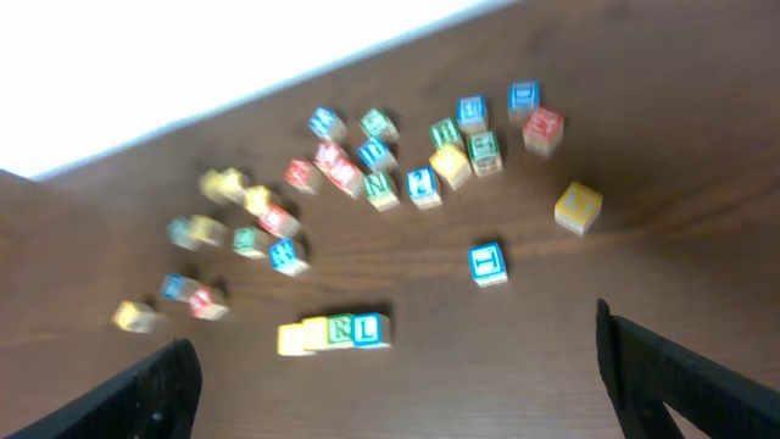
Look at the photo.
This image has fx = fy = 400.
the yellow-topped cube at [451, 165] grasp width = 4 centimeters
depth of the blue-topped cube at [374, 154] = 47 centimeters
